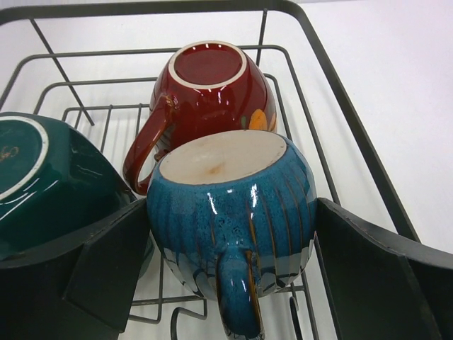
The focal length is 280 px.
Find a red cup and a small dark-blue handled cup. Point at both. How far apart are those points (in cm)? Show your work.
Red cup: pixel (209, 91), depth ≈ 18.2 cm
Small dark-blue handled cup: pixel (231, 195), depth ≈ 10.8 cm
Difference across the image ≈ 6.3 cm
Depth difference = 18.2 − 10.8 = 7.4 cm
Straight-line distance = √(difference across the image² + depth difference²) = √(6.3² + 7.4²) = 9.7 cm
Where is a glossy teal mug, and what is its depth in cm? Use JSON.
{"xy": [60, 187], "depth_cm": 11.1}
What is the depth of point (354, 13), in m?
0.438
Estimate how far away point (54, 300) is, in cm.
7.0
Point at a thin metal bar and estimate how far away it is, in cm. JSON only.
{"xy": [32, 20], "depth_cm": 22.8}
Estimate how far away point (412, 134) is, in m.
0.299
